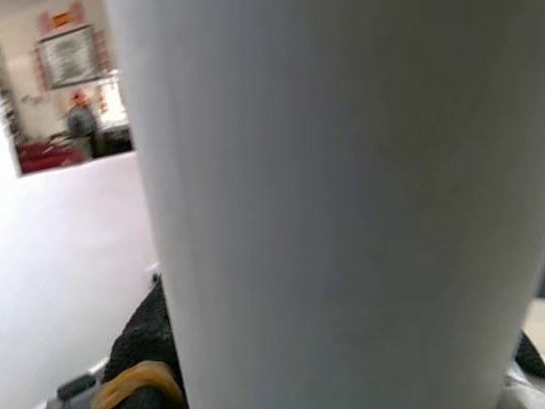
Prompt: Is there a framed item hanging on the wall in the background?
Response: Yes, there is.

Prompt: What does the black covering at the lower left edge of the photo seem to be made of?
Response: It seems to be made of a rough, textured fabric or foam-like material.

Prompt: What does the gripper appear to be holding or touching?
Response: The gripper appears to be at a thick, smooth, pale grey upright column.

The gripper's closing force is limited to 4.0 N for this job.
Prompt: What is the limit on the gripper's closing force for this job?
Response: 4.0 N

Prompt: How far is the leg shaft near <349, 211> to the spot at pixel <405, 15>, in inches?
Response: 0.8

